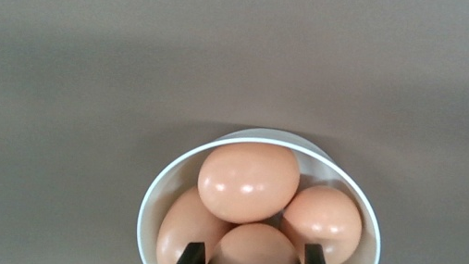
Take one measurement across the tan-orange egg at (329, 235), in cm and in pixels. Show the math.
Real span ≈ 3.9 cm
Opposite edges: (301, 192), (346, 259)
Apparent span = sqrt((346 - 301)^2 + (259 - 192)^2) = 81 px
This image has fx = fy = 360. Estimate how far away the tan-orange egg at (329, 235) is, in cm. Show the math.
Depth = focal length * real span / apparent span = 360 * 3.9 / 81 = 17.3 cm
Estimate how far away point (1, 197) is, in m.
0.23
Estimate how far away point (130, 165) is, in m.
0.21
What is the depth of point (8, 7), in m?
0.18
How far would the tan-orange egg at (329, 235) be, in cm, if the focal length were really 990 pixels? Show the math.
Depth = focal length * real span / apparent span = 990 * 3.9 / 81 = 47.7 cm
